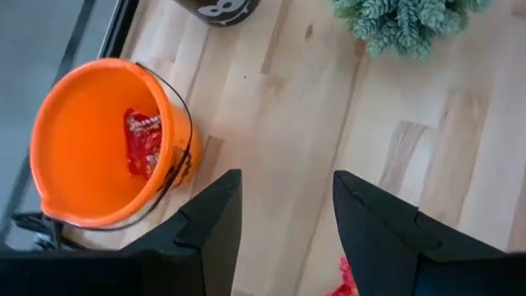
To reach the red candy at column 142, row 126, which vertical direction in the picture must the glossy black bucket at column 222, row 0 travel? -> down
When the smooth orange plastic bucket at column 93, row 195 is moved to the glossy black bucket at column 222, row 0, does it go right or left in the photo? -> right
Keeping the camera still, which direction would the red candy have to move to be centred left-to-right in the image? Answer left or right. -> right
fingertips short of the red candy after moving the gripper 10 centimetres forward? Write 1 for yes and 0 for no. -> 1
